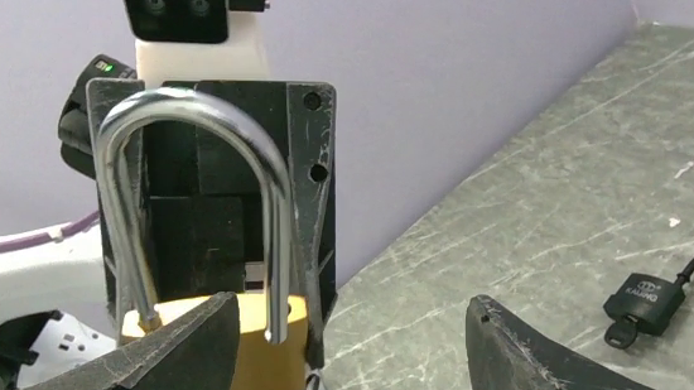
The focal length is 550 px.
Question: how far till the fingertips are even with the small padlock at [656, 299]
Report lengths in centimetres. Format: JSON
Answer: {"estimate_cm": 19.5}

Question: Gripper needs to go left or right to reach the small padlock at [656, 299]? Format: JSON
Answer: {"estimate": "right"}

